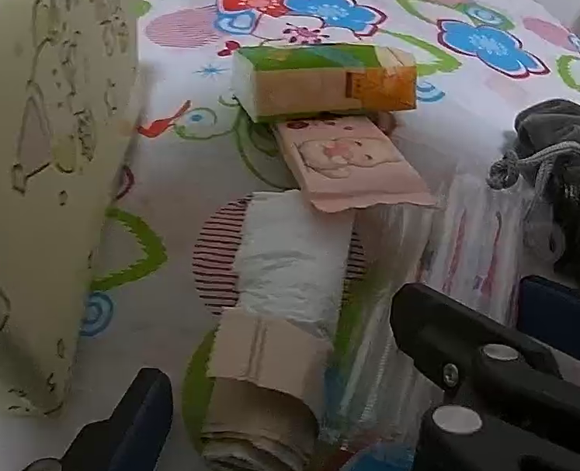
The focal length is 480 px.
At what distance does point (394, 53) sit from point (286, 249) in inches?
4.38

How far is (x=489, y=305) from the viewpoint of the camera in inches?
5.27

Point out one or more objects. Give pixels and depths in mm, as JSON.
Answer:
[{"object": "beige roll", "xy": [261, 409], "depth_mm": 103}, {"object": "green-and-orange pack", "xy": [327, 81], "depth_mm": 184}, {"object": "white roll", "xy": [296, 265], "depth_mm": 135}, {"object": "pink pack", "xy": [350, 168], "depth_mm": 157}]

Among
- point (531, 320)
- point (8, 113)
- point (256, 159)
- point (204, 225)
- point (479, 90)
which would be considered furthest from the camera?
point (479, 90)

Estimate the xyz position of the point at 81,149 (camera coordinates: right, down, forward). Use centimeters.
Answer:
(-5.9, -2.5, 12.5)

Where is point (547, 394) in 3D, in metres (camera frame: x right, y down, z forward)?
(0.039, 0.024, 0.063)

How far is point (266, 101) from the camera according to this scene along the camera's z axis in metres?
0.18

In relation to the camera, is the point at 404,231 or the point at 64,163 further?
the point at 404,231

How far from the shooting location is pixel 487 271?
13.9 centimetres

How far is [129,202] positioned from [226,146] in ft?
0.16

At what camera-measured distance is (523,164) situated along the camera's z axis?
17.6cm

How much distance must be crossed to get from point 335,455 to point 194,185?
0.11 meters

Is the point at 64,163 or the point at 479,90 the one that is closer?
the point at 64,163

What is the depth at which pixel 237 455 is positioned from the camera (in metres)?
0.10

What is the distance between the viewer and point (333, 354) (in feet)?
0.45

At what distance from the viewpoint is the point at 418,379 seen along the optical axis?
0.13 metres

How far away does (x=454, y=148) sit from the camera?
0.679 ft

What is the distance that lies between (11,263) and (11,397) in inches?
1.52
